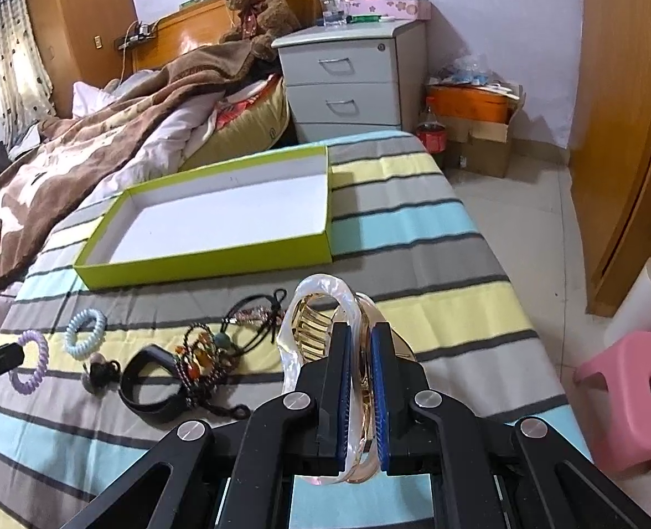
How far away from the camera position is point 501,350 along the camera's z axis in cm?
19.1

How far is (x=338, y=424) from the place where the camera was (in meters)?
0.069

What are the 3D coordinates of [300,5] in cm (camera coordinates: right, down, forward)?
(-12.7, -103.9, 108.8)

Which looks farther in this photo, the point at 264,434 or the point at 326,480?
the point at 326,480

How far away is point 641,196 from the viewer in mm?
421

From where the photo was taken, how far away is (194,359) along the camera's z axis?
20.7 centimetres

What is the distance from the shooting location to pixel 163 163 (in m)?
0.719

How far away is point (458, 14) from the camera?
951 millimetres

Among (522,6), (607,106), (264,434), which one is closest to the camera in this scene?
(264,434)

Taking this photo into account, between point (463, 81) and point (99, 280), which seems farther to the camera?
point (463, 81)

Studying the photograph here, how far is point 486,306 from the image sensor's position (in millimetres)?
216

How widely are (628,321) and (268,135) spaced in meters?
1.138

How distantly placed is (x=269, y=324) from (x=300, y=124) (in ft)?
3.292

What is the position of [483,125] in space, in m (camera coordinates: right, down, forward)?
(0.532, -0.473, 1.002)

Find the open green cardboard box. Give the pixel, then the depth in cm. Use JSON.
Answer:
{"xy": [204, 263], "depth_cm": 27.3}

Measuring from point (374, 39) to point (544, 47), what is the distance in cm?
70.7

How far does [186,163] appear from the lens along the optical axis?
2.703 feet

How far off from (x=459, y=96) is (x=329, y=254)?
1026mm
